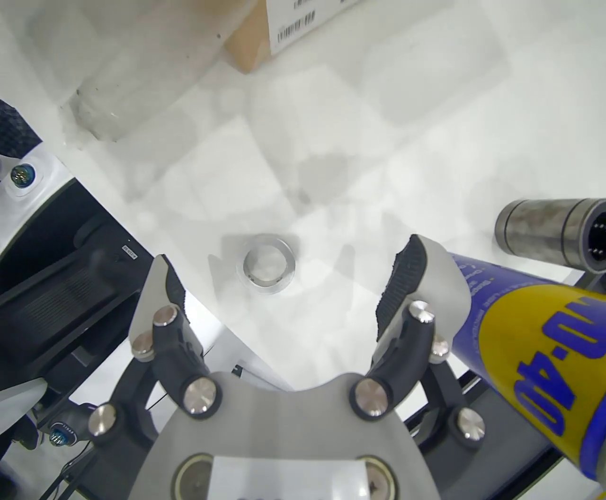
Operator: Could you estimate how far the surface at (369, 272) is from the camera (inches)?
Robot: 8.0
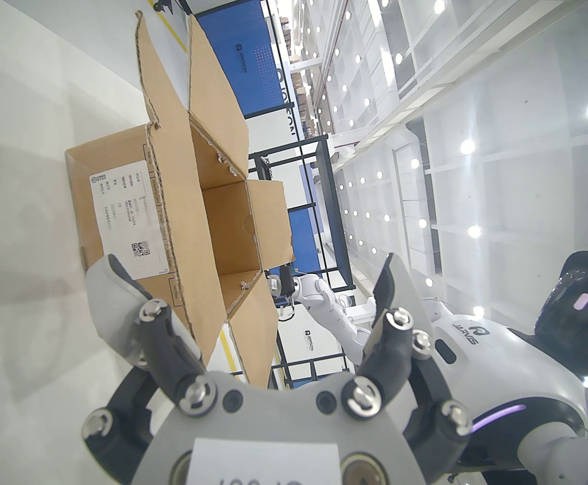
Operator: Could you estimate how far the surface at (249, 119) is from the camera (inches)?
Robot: 119.0
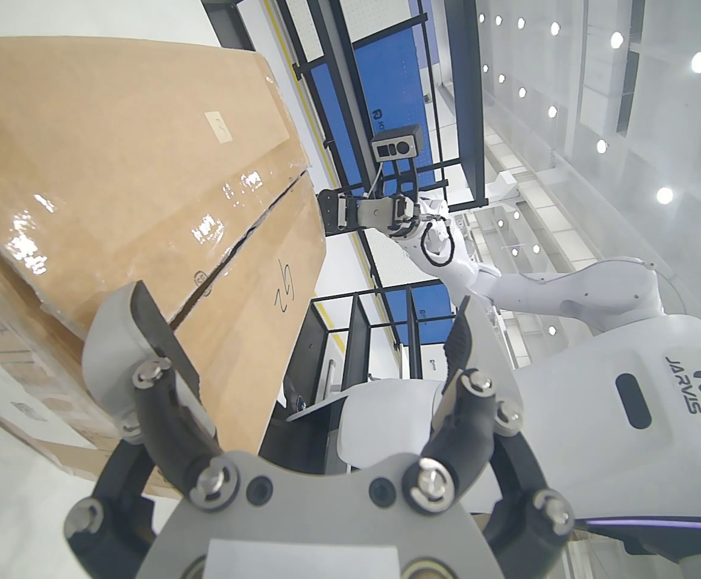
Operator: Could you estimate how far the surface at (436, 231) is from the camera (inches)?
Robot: 18.3
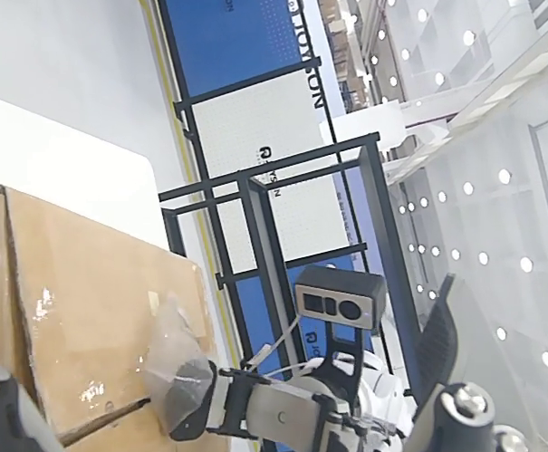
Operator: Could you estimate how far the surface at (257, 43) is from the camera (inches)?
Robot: 130.7
